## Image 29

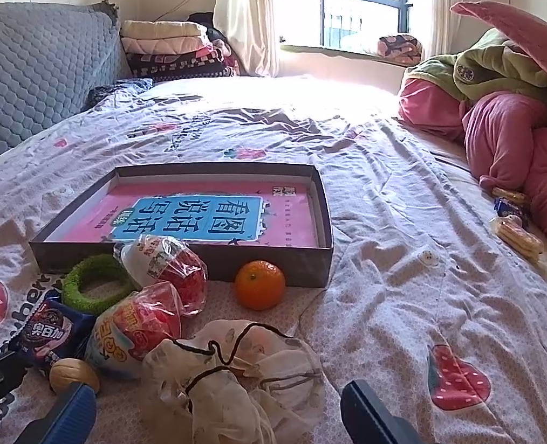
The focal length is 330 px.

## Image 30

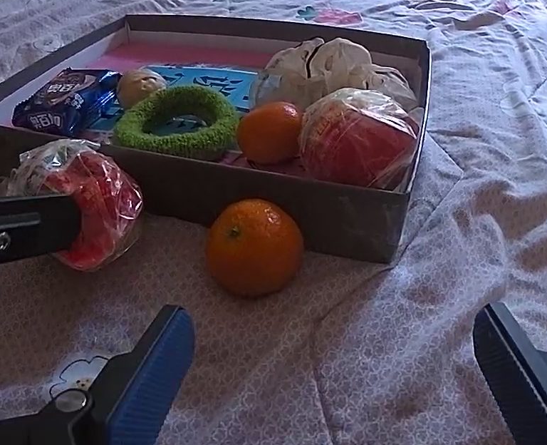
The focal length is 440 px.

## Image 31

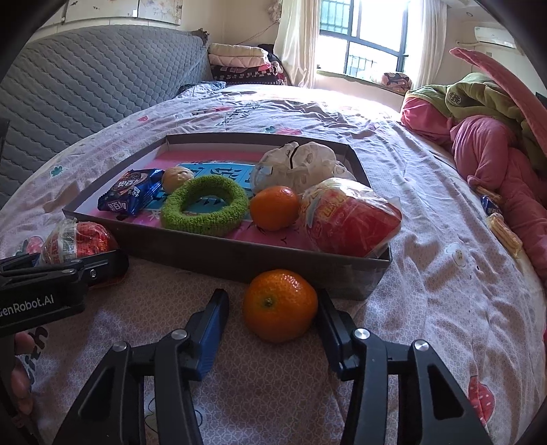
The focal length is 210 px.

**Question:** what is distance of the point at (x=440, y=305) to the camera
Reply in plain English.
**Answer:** About 4.9 inches from the camera.

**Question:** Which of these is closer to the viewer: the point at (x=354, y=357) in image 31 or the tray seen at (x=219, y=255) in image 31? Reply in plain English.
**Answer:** Looks like the point at (x=354, y=357) in image 31.

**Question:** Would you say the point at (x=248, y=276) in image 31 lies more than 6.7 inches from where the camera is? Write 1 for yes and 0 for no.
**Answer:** 0

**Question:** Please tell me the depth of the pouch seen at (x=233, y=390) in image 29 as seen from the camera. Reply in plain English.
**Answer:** I'd estimate 5.5 inches.

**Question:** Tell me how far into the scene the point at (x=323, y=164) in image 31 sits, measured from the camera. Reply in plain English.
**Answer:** 6.5 inches.

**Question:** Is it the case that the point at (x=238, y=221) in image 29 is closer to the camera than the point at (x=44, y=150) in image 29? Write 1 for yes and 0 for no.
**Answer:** 1

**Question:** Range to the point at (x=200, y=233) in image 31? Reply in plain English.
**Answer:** Roughly 5.5 inches from the viewpoint.

